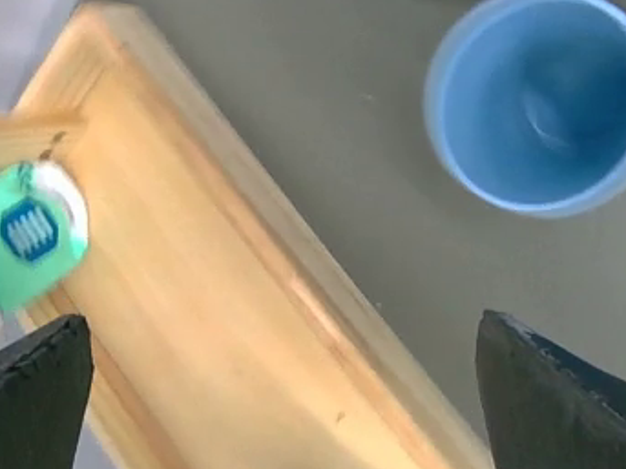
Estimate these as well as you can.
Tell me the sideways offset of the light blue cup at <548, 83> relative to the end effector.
right: 6in

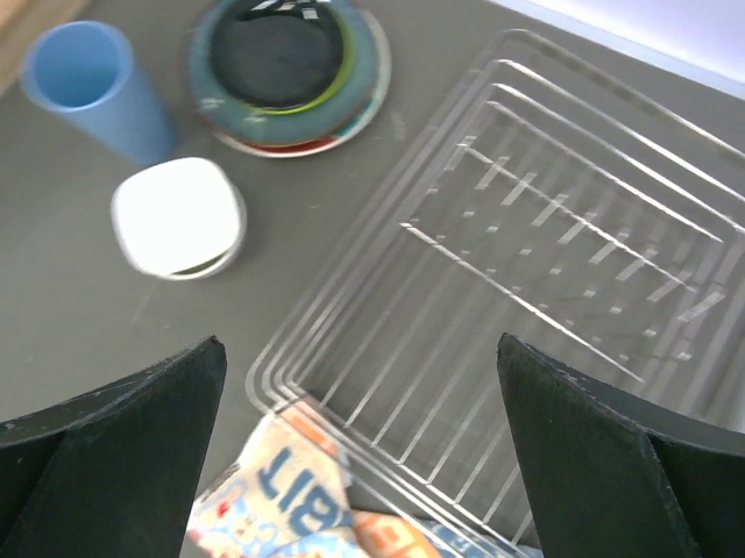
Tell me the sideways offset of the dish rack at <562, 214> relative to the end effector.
right: 8in

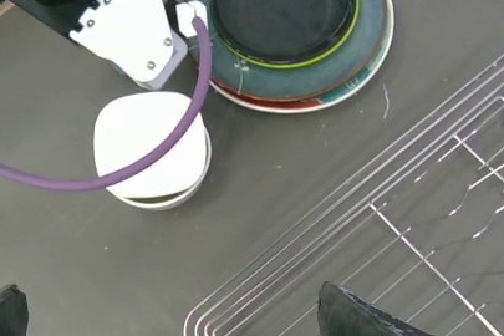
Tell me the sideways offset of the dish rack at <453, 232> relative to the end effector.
right: 10in

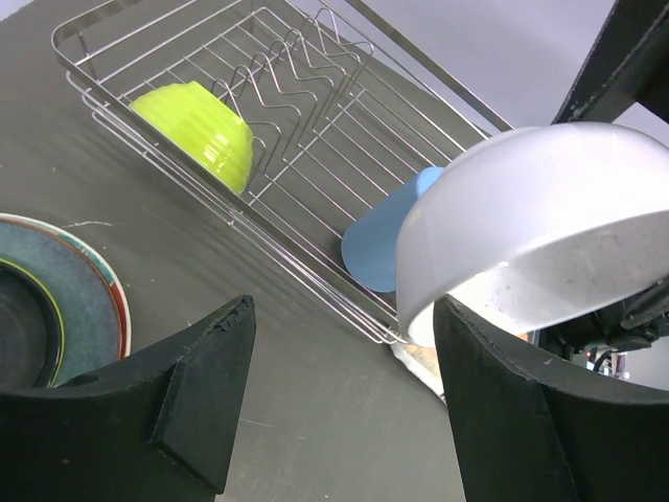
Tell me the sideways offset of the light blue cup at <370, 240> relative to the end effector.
right: 1in

